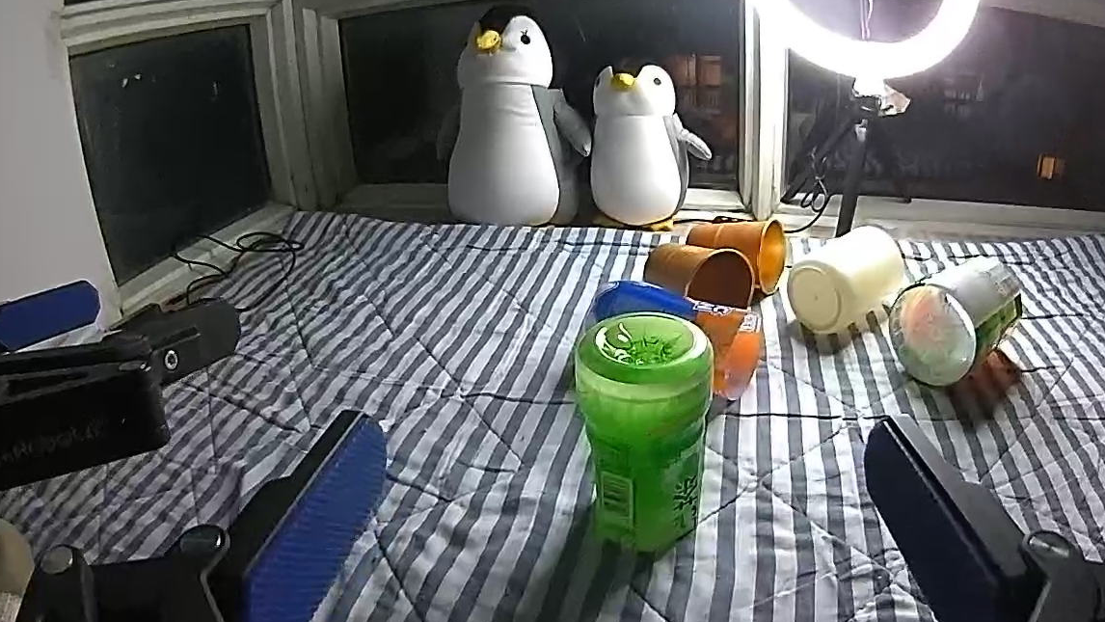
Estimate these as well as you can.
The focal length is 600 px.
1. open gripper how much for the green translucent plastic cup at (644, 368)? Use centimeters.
5.8 cm
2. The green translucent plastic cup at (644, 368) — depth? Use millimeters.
268 mm
